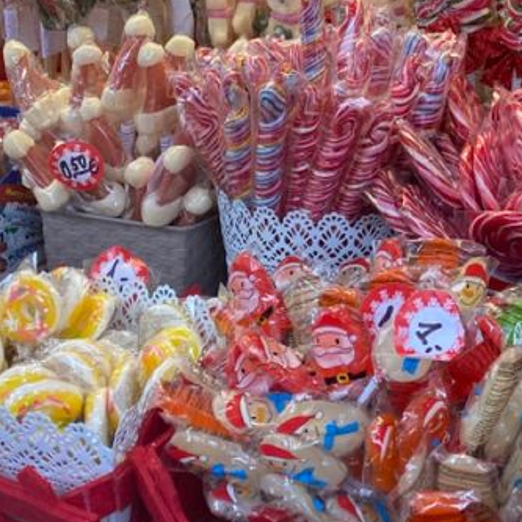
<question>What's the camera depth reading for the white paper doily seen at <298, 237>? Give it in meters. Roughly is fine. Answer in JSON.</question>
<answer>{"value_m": 1.6}</answer>
